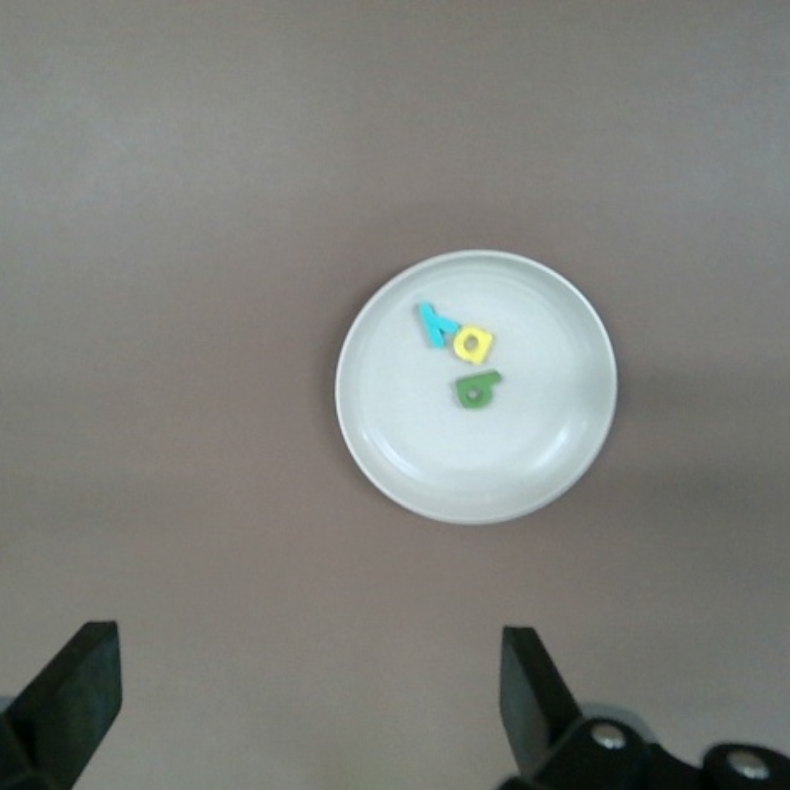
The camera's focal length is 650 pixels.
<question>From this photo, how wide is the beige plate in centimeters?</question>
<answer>19.9</answer>
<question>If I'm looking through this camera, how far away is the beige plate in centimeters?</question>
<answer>49.2</answer>
